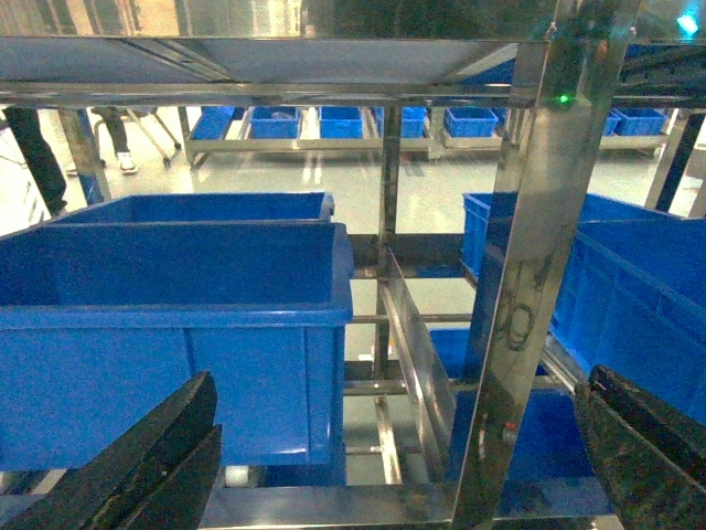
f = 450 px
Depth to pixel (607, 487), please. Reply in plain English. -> Pixel (607, 487) is at a depth of 9.4 cm.
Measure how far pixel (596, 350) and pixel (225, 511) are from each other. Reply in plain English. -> Pixel (225, 511) lies at a distance from pixel (596, 350) of about 45.2 cm.
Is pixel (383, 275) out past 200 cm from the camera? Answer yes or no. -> No
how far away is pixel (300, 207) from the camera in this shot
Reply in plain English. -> Pixel (300, 207) appears at a camera distance of 99.8 cm.
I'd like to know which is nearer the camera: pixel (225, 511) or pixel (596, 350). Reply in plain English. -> Of pixel (596, 350) and pixel (225, 511), the one nearer the lens is pixel (225, 511).
